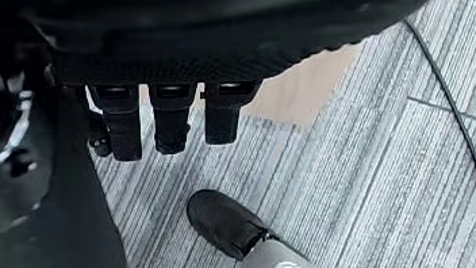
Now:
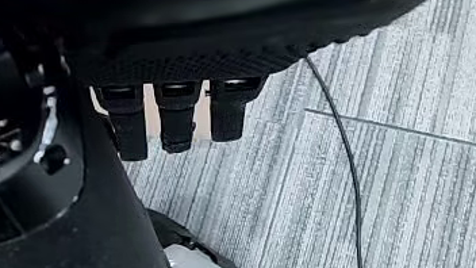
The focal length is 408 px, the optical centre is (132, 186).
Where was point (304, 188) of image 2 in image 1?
[397, 186]
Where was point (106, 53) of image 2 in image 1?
on the gripper
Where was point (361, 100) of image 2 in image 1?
[473, 94]
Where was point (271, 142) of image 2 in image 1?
[364, 131]
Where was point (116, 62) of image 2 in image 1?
on the gripper
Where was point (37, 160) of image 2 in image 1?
moved
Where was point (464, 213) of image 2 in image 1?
out of view
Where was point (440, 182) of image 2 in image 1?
out of view
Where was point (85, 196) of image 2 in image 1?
on the gripper
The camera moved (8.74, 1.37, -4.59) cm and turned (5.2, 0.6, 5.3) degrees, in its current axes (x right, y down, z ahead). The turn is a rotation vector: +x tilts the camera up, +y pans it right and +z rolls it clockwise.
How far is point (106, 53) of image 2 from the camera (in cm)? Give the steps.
Match in image 1: it moves with the camera, so can't triangulate
Estimated depth ≈ 6.2 cm
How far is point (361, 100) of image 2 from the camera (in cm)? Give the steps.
Match in image 1: (473, 94)
Lens distortion: small
Corrected for the turn = (473, 94) rotated by (-5.2, -0.6, -5.3) degrees = (451, 103)
Shift in x = 451 - 361 = 90 px
Pixels from centre = 451 - 132 = 319 px
Depth = (focal length × move right - pixels from centre × move ahead) / shift = (408 × 8.74 - 319 × (-4.59)) / 90 = (3565.92 - (-1464.21)) / 90 = 5030.13 / 90 = 55.9 cm
